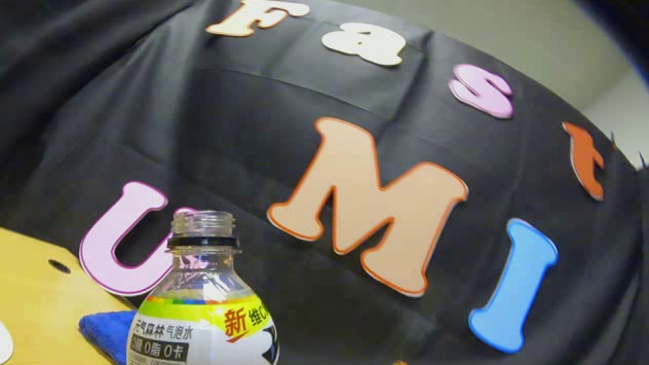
Compared with the spot at <296, 72>, is the spot at <353, 233> closer to the camera? (Y/N)

Y

Say the depth of the spot at <432, 272>. Measure in centimetres. A rough figure will do. Leave out the unit.

66

Would you say the spot at <97, 191> sits under 30 cm away from the camera? (Y/N)

N

Report the depth value at the spot at <40, 165>. Measure in centimetres. A rough figure will do. Leave out the unit.

67

What depth does the camera see the spot at <53, 220> at (centimetres)? A rough figure will do. Leave out the unit.

67

